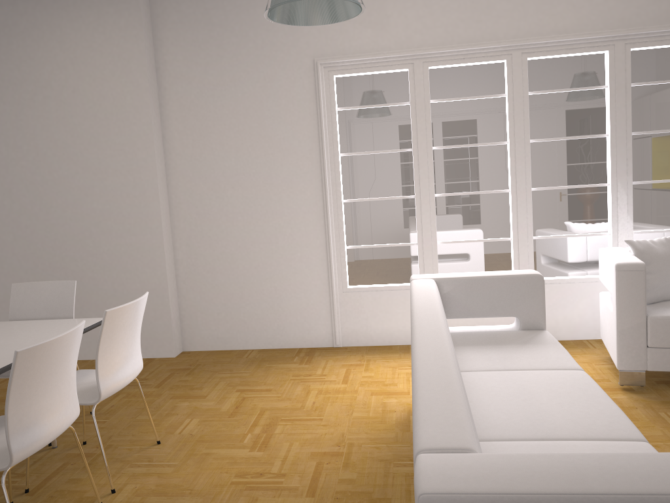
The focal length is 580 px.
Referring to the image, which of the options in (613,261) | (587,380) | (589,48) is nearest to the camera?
(587,380)

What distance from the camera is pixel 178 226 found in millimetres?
5272

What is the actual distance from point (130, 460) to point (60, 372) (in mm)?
1008

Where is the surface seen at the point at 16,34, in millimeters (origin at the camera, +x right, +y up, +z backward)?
(-2784, 1791, -5074)

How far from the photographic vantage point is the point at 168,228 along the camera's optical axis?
5229 millimetres

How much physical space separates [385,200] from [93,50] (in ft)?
9.29

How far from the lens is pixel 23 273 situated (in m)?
5.31

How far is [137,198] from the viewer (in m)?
5.10

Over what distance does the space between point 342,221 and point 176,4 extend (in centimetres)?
237

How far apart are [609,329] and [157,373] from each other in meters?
3.50

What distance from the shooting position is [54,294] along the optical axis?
398cm

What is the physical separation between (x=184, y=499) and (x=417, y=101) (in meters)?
3.49

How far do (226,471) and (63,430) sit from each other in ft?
2.94

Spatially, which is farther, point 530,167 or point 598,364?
point 530,167

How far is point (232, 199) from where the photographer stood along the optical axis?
17.0 ft

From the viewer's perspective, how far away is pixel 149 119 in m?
5.01

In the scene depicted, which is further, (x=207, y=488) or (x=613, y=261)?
(x=613, y=261)

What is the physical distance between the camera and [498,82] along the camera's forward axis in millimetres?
4837

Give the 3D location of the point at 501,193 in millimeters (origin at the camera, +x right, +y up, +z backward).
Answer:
(1416, 389, -4934)

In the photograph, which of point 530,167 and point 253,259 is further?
point 253,259

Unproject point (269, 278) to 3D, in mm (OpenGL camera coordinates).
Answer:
(-592, -354, -5221)

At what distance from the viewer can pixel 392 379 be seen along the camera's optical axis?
4.28 metres

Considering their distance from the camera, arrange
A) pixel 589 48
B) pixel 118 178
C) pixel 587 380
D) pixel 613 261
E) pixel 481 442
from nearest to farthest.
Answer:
pixel 481 442, pixel 587 380, pixel 613 261, pixel 589 48, pixel 118 178
